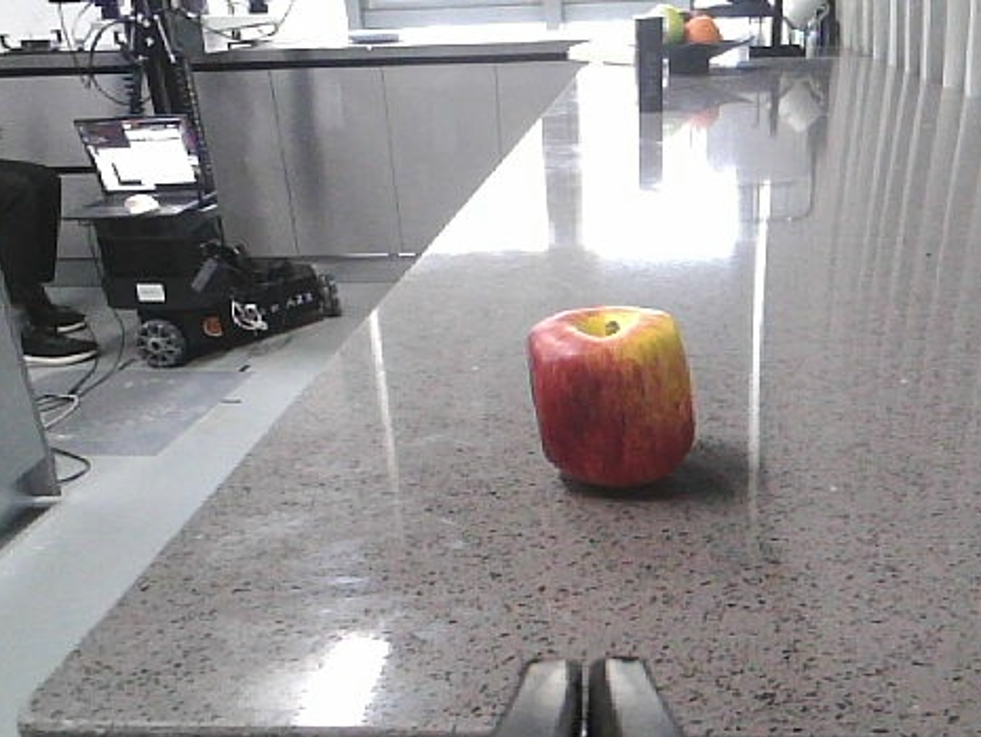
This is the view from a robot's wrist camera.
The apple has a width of sixty-one millimetres.
